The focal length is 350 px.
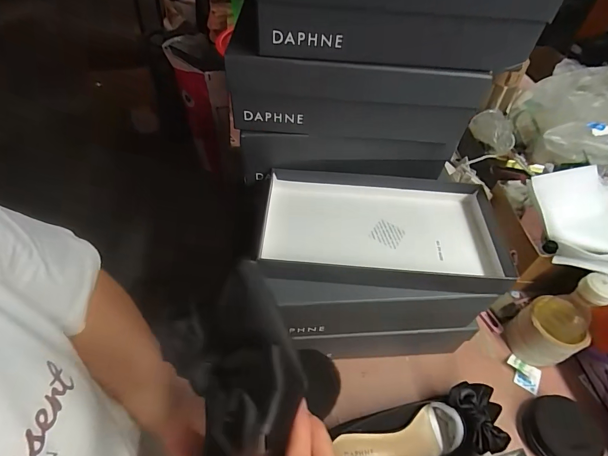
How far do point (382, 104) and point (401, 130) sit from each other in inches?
1.98

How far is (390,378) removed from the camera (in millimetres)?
550

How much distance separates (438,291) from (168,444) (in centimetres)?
33.1

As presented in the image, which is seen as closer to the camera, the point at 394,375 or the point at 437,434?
the point at 437,434

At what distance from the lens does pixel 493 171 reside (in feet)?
2.342

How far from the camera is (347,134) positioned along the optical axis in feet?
1.501

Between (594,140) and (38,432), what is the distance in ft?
2.884

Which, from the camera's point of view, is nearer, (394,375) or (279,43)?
(279,43)

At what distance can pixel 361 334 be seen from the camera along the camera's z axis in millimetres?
487

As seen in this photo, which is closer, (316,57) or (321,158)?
(316,57)

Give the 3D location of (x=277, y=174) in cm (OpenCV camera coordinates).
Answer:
(-3.7, -7.6, 50.5)

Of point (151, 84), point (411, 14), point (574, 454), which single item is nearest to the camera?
point (411, 14)

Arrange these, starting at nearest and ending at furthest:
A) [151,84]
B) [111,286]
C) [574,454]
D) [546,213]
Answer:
[111,286] < [574,454] < [546,213] < [151,84]

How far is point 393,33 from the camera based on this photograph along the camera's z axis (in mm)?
363

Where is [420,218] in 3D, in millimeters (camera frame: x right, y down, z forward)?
(169, -13, 505)

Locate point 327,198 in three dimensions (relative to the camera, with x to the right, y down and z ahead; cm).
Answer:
(3.6, -4.4, 52.8)

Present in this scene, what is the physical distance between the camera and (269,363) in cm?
18.5

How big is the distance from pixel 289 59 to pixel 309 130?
93 millimetres

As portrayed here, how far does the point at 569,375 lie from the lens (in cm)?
55.0

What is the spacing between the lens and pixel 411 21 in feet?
1.170

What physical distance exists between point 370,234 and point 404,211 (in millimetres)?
78

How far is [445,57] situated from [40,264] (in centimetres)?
43.8

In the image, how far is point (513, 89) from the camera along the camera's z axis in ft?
2.635
